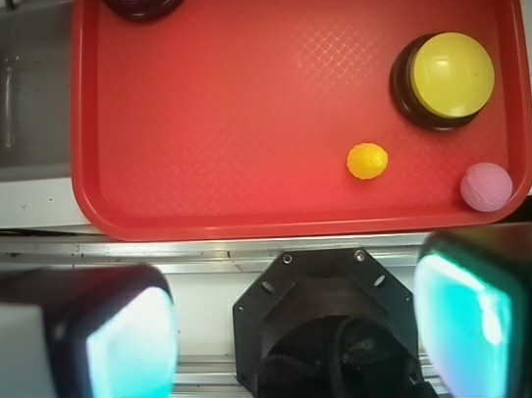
A grasp on the yellow button at 452,74 requires a jaw opening of about 7.1 centimetres.
The true width of the small pink ball at 487,182 is 4.3 centimetres.
